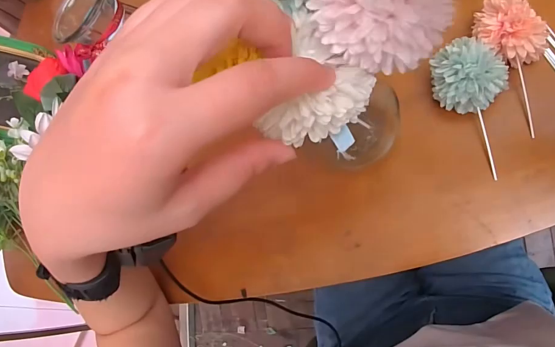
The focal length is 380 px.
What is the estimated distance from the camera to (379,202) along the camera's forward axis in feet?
1.003

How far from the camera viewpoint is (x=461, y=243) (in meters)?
0.276

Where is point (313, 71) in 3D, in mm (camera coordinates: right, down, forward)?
(14, -39, 141)

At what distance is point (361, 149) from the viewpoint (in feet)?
1.020

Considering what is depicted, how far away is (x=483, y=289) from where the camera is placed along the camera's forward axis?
0.474 metres

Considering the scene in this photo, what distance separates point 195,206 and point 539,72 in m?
0.299

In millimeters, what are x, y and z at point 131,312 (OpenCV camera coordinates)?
(-123, 117, 280)

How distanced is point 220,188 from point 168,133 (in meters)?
0.046

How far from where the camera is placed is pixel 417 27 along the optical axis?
0.131m

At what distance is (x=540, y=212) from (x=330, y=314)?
39.3 centimetres

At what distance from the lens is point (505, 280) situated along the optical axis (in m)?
0.463

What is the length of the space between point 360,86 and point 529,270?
0.507m

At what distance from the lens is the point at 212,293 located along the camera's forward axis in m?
0.345

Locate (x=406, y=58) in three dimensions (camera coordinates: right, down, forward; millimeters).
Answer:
(52, -46, 140)

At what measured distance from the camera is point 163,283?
0.354 meters

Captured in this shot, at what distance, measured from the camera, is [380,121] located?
307 mm
